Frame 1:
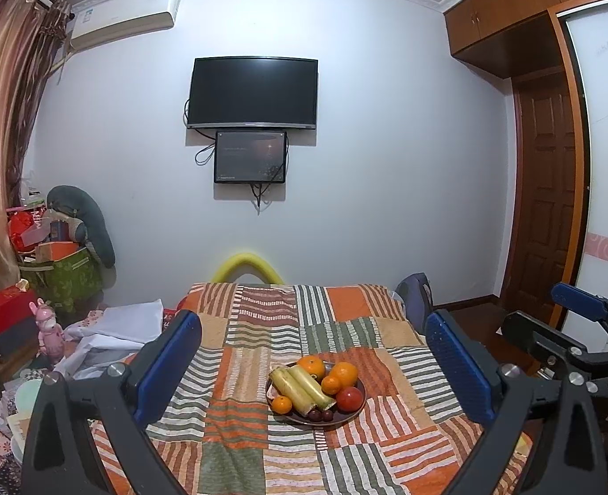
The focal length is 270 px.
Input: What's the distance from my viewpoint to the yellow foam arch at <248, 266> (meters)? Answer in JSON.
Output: {"estimate_m": 1.58}
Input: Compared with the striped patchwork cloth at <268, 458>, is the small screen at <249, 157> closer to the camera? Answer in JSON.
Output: {"estimate": false}
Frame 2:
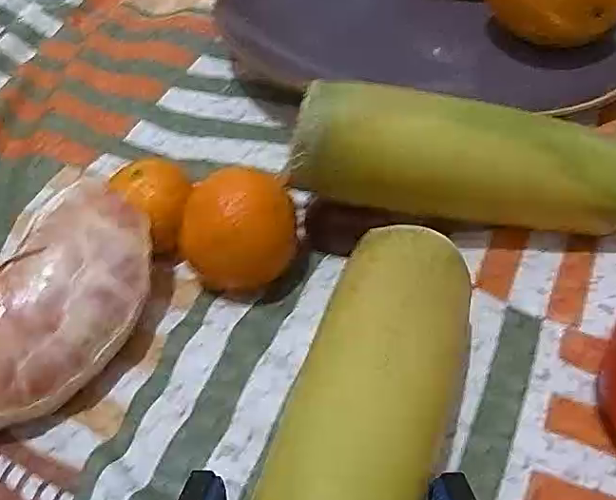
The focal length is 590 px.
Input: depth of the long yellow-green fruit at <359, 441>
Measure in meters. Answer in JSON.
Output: {"estimate_m": 0.10}
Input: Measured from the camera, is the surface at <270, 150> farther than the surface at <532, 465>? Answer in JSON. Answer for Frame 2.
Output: {"estimate": true}
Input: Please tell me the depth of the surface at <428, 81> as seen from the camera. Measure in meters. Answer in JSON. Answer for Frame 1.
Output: {"estimate_m": 1.48}
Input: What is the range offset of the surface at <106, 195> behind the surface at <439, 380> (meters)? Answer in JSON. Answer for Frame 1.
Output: {"estimate_m": 0.85}
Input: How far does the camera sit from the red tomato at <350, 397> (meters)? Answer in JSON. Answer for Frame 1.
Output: {"estimate_m": 0.42}
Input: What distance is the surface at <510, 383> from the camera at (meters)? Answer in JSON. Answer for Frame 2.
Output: {"estimate_m": 0.15}
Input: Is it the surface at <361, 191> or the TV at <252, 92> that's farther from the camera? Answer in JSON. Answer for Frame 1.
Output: {"estimate": "surface at <361, 191>"}
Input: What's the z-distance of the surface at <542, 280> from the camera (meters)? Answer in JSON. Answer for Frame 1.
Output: {"estimate_m": 1.44}
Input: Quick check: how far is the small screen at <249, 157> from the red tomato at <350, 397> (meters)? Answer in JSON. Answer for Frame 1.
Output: {"estimate_m": 1.27}
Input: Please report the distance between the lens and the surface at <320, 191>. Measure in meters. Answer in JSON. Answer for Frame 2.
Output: {"estimate_m": 0.17}
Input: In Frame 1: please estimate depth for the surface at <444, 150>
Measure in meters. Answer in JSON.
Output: {"estimate_m": 1.62}
